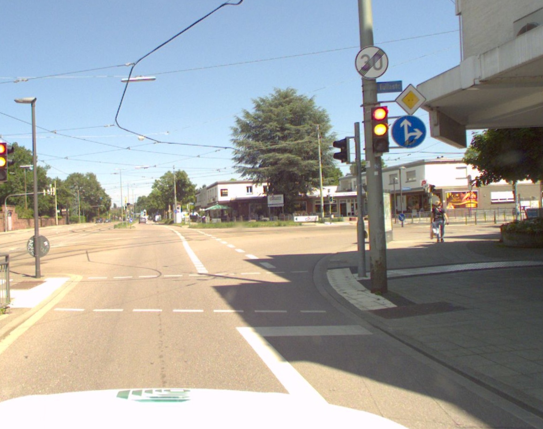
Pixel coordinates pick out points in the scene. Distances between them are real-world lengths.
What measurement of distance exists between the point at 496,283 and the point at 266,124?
5473 centimetres

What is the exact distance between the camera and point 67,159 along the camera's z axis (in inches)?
1010

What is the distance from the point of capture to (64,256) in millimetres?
17228

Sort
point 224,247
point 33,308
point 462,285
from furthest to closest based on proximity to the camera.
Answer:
point 224,247 > point 462,285 > point 33,308

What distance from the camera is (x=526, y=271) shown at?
10661 millimetres

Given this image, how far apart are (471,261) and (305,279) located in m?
4.39

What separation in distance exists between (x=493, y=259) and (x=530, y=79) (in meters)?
5.60

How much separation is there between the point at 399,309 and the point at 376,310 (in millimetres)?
322

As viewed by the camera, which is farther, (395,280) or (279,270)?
(279,270)

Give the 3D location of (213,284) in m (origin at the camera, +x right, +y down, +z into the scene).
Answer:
(-1.35, 1.54, 10.14)

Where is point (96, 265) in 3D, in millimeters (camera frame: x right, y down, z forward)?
(-5689, 1644, 13917)

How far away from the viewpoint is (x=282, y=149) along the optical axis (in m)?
63.7

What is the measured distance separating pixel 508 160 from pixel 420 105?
8.74m

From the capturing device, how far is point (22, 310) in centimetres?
682

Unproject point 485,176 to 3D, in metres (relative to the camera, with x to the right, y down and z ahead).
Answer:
(6.65, -1.22, 17.58)

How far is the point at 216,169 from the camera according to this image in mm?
39418

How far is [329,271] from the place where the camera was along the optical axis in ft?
40.5

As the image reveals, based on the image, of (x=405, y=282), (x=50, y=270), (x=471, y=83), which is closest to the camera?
(x=471, y=83)

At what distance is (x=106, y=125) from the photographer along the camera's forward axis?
62.1 ft

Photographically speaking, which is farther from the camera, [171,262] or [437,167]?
[437,167]

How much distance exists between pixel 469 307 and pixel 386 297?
1348 millimetres

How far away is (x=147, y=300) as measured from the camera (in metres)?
8.17

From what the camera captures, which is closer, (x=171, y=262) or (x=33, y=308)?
(x=33, y=308)
